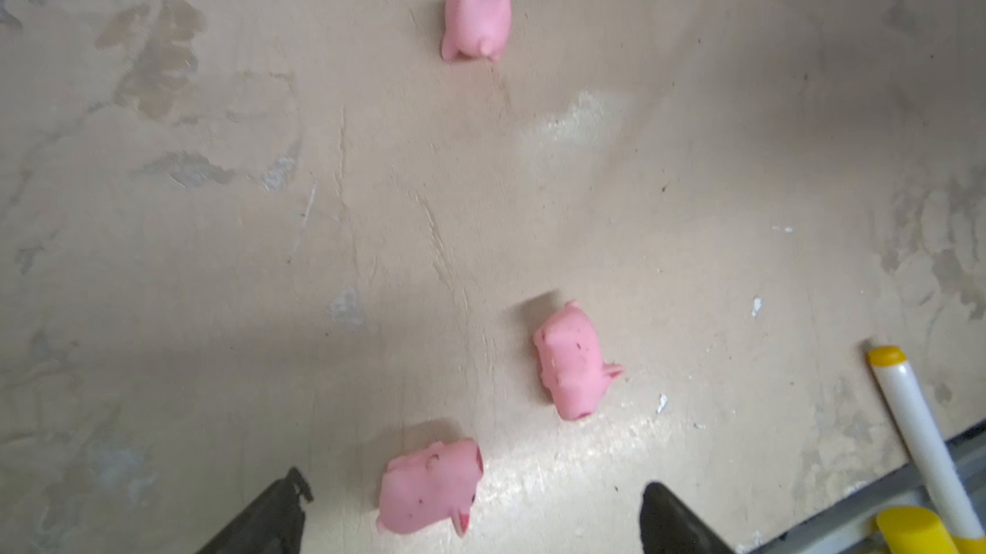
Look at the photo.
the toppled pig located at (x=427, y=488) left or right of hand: Left.
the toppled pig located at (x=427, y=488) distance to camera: 15 cm.
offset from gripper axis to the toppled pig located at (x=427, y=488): Left: 2 cm and down: 5 cm.
